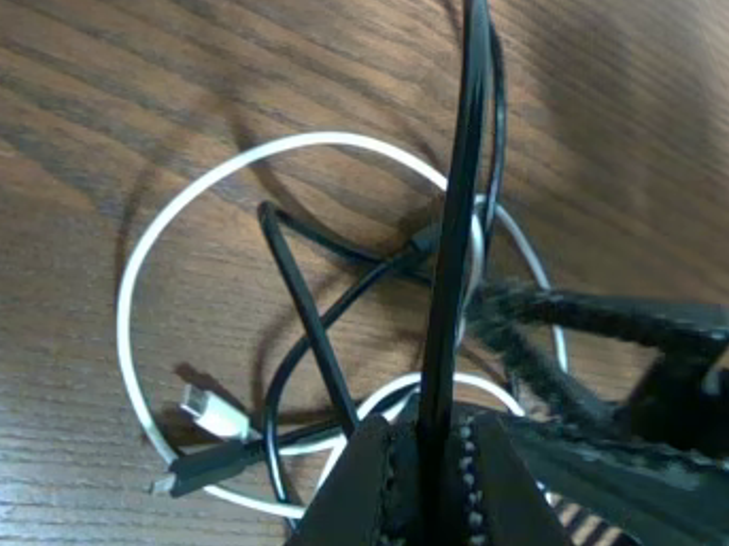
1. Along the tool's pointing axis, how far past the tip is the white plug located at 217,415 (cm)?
Estimated 8.8 centimetres.
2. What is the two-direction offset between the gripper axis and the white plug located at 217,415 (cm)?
Shift 6.4 centimetres to the left and 7.4 centimetres down.
